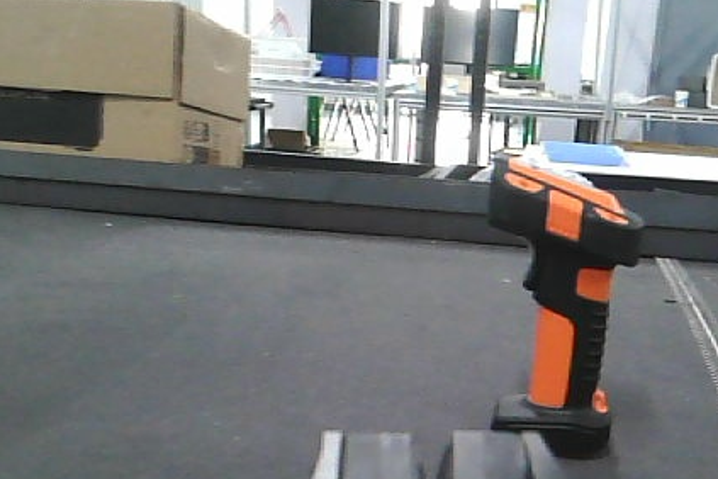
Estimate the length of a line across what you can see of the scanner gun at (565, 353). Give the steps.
True size ~ 17.4 cm
Opposite edges: (565, 169), (565, 456)
Size in pixels = 456 - 169 = 287 px
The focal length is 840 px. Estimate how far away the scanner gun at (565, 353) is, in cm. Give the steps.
Distance = focal length * true size / size in pixels = 840 * 17.4 / 287 = 50.9 cm
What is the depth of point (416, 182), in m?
1.059
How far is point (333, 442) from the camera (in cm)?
11.0
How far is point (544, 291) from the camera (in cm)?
47.9
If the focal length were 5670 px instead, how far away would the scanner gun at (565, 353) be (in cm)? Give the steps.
Distance = focal length * true size / size in pixels = 5670 * 17.4 / 287 = 343.8 cm
